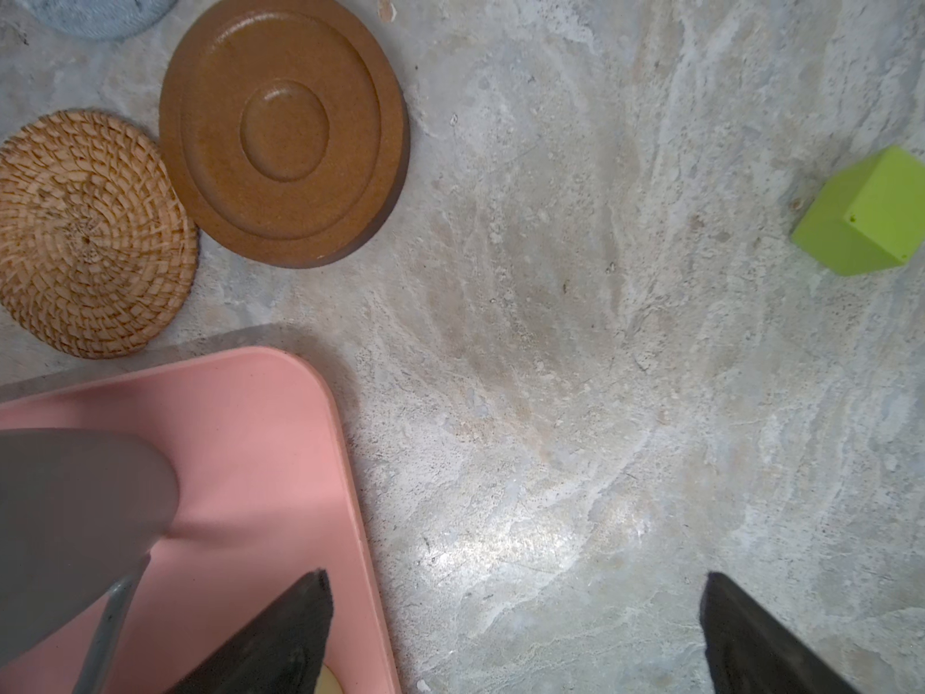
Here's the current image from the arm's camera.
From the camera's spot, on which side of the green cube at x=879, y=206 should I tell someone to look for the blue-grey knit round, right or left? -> left
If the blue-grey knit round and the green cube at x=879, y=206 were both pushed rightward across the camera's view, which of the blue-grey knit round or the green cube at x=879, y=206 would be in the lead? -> the green cube
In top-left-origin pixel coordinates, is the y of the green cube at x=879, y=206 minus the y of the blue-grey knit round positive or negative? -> positive
